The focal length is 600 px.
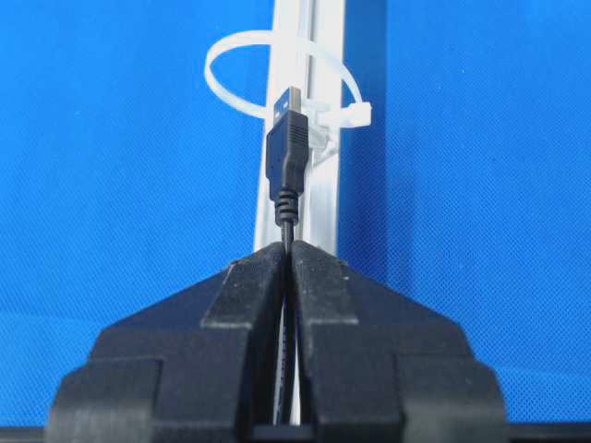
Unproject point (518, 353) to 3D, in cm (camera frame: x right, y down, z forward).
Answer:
(8.6, 4.7, 22.7)

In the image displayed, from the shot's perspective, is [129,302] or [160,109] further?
[160,109]

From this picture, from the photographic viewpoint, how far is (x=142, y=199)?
9.56 inches

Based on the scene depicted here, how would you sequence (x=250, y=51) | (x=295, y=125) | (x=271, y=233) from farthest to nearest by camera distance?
(x=250, y=51) > (x=271, y=233) > (x=295, y=125)

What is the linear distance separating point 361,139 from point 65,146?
12.5 centimetres

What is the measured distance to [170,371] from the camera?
0.080m

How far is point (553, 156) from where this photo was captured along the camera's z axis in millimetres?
260

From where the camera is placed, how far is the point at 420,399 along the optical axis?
7.7 cm

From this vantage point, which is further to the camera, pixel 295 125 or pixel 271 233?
pixel 271 233

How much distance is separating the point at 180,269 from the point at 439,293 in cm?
10.1

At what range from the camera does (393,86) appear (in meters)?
0.269

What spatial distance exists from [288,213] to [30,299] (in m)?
0.128

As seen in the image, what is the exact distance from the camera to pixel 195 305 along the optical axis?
10.2 cm

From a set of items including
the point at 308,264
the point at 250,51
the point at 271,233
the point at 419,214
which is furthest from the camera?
the point at 250,51

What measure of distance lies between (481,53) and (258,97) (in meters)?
0.106

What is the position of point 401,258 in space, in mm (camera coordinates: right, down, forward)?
(44, 12, 239)

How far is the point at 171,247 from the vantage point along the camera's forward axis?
9.29 inches

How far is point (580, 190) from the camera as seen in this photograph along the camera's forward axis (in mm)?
254

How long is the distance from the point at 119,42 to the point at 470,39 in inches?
6.36

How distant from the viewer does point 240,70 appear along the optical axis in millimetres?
268

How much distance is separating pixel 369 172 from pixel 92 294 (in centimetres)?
12.1

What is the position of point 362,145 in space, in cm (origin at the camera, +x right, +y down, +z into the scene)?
(3.0, -3.6, 25.7)

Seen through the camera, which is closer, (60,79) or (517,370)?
(517,370)
